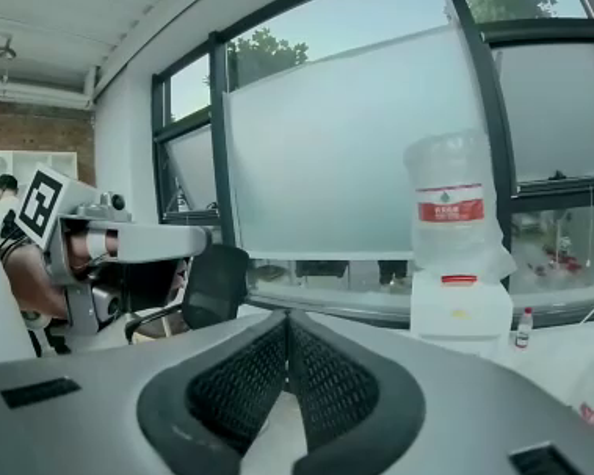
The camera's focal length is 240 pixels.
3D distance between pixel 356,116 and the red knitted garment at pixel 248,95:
not found
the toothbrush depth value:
not in the image
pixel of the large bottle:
452,209
